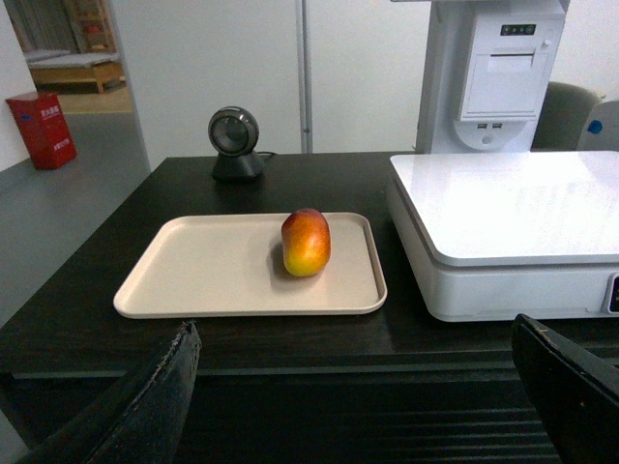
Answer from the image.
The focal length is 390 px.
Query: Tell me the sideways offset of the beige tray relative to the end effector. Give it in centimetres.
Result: 13.7 cm to the left
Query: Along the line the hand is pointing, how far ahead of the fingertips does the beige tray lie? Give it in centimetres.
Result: Approximately 31.6 cm
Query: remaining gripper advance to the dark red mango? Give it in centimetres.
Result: Approximately 31.0 cm
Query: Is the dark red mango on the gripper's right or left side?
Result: Left
